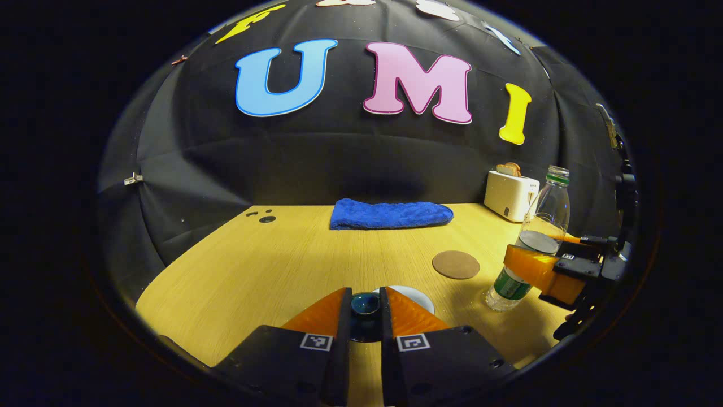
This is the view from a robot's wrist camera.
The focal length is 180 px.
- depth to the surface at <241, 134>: 44.9cm
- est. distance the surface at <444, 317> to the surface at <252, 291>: 28.2cm
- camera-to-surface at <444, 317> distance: 17.0cm
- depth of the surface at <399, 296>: 11.6cm
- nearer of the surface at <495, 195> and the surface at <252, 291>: the surface at <252, 291>
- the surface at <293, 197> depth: 59.6cm
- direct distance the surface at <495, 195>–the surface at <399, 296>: 63.0cm
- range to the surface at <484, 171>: 55.1cm
